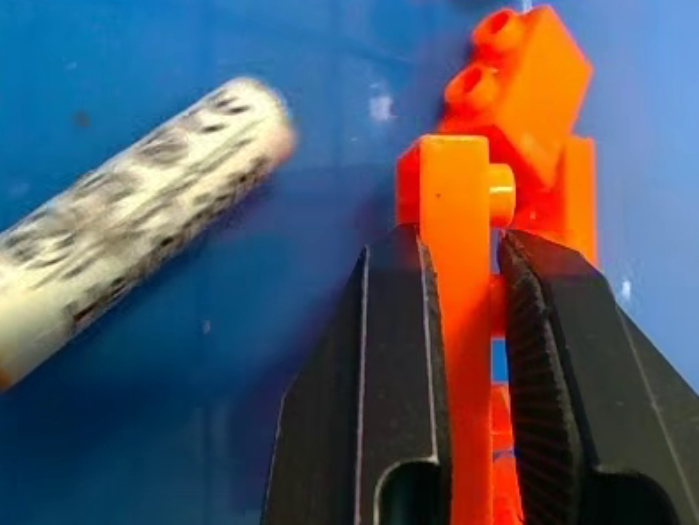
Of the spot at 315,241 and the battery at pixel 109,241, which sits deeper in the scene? The spot at 315,241.
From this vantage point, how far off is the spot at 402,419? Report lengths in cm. 6.4 cm.
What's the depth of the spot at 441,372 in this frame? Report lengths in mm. 69 mm.
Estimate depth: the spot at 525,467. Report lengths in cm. 7.9 cm.
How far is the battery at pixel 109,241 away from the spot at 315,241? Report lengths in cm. 4.1 cm.
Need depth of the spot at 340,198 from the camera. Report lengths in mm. 123 mm.
